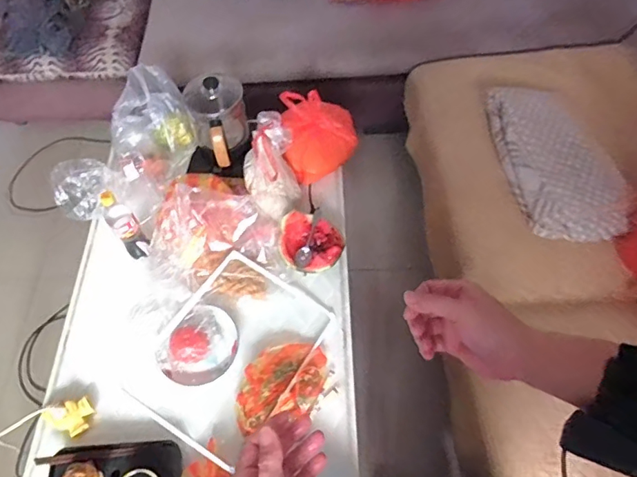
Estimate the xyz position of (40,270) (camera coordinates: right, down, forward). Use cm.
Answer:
(-107.1, 12.4, 179.6)

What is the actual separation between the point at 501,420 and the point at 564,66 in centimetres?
101.9

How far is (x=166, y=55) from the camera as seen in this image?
171.5cm

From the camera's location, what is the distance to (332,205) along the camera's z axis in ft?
4.143

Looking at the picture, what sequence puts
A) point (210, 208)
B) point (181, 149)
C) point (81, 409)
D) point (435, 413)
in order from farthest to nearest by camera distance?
point (435, 413)
point (181, 149)
point (210, 208)
point (81, 409)

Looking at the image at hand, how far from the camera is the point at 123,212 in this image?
108.2 cm

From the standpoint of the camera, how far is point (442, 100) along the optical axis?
1512 mm

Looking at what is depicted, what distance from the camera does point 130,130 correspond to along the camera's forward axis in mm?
1266

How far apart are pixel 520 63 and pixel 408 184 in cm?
48.6

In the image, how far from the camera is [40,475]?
96.0 centimetres

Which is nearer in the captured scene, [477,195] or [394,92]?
[477,195]

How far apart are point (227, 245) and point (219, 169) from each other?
0.240 meters

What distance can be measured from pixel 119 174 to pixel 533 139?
1.090 m

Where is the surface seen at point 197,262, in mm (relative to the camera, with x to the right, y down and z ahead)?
(-285, 56, 1124)

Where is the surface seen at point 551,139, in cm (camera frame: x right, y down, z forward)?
(61.7, -26.3, 133.1)

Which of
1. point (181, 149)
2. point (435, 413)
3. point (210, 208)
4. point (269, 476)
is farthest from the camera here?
point (435, 413)

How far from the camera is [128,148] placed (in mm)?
1244

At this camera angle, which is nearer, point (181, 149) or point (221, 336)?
point (221, 336)

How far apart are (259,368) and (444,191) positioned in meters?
0.666

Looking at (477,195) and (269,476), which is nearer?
(269,476)

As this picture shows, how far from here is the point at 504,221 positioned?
49.28 inches

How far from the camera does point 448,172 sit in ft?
4.307

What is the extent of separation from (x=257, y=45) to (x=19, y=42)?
892mm
